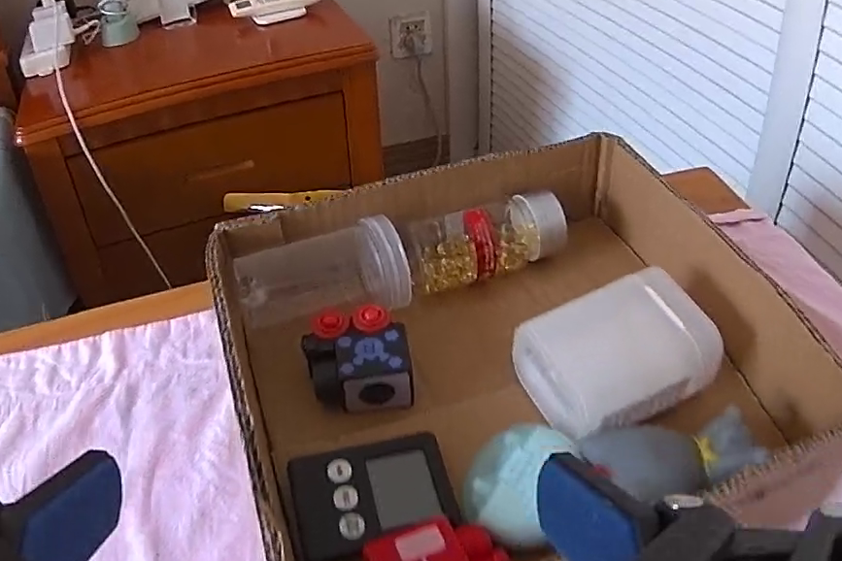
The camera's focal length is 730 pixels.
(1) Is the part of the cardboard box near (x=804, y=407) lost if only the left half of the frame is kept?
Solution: yes
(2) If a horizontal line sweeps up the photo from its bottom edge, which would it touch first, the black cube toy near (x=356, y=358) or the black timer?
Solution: the black timer
